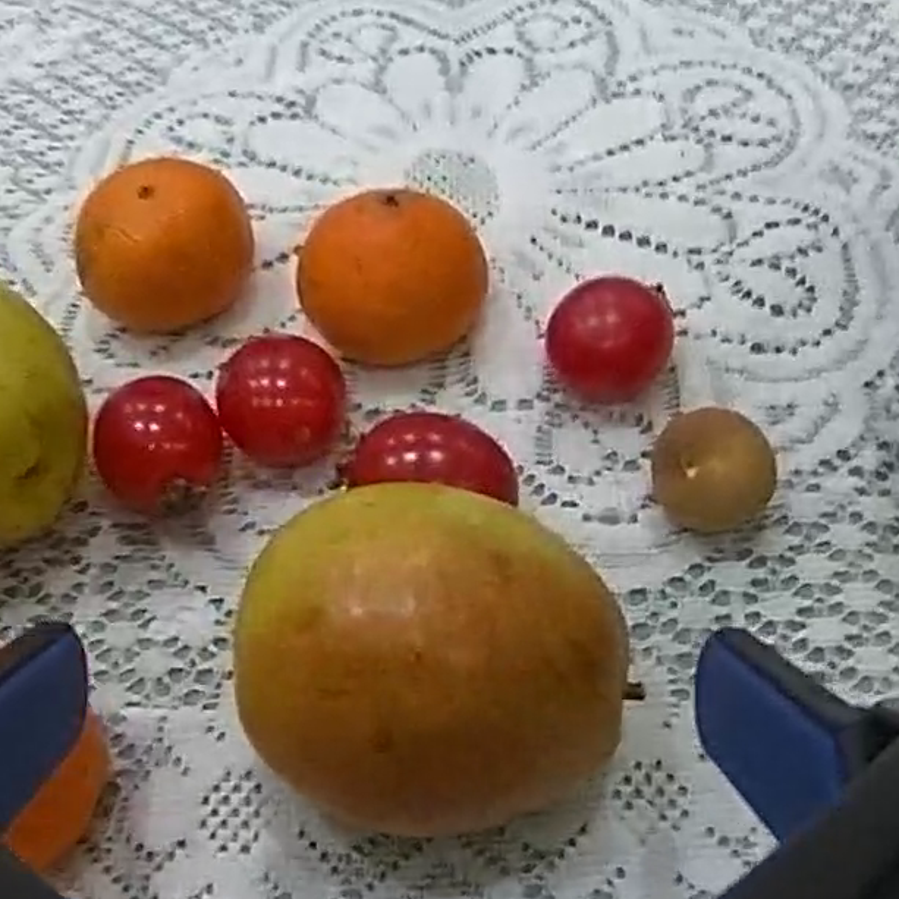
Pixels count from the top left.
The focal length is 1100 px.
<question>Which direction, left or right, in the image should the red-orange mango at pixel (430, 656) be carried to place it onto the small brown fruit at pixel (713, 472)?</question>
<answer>right</answer>
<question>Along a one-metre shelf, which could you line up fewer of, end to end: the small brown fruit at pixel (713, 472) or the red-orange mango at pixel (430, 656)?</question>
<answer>the red-orange mango</answer>
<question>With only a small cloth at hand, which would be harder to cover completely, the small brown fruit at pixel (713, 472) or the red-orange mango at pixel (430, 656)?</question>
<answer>the red-orange mango</answer>
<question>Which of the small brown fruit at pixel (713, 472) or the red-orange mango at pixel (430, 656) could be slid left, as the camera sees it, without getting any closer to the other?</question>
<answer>the red-orange mango</answer>
